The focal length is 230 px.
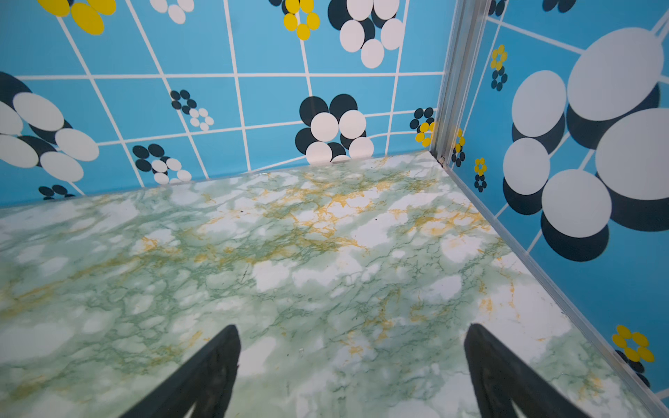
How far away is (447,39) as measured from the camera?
408 millimetres

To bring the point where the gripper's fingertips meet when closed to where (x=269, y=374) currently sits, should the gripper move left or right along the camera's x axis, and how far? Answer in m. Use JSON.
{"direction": "left", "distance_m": 0.071}

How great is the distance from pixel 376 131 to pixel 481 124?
0.191 m

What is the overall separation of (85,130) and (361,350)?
0.522m

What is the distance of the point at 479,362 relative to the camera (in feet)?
0.279

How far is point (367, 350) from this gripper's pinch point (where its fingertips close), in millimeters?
148

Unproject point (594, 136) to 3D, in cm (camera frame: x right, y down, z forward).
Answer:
(26.7, -6.9, 25.2)

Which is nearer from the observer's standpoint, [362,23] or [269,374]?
[269,374]

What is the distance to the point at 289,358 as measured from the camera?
217 millimetres

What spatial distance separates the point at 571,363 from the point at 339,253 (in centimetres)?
24.0

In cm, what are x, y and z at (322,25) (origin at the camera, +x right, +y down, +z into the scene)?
(-3.9, -25.9, 36.2)

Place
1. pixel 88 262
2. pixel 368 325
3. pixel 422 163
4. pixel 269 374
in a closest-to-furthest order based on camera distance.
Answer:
pixel 269 374, pixel 368 325, pixel 88 262, pixel 422 163

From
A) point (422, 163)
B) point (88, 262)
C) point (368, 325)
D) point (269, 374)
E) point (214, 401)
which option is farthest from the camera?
point (422, 163)

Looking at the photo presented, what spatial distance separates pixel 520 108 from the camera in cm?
33.2

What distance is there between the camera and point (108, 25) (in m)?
0.311

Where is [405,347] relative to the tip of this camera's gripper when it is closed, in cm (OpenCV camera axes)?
(5.4, 7.6, 12.6)

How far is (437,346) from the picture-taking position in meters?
0.221

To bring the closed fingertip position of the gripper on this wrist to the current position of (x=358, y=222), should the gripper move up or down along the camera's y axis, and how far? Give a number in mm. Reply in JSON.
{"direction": "up", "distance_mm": 26}

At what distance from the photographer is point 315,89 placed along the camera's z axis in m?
0.414

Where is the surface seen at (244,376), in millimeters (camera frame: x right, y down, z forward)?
(-92, 143, 208)

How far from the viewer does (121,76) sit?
0.345 meters

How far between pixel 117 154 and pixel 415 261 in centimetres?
51.9

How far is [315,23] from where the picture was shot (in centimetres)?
35.8

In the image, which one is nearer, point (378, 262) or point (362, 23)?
point (378, 262)

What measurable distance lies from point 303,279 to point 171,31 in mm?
370

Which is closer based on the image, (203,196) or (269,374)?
(269,374)

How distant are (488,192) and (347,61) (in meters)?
0.325
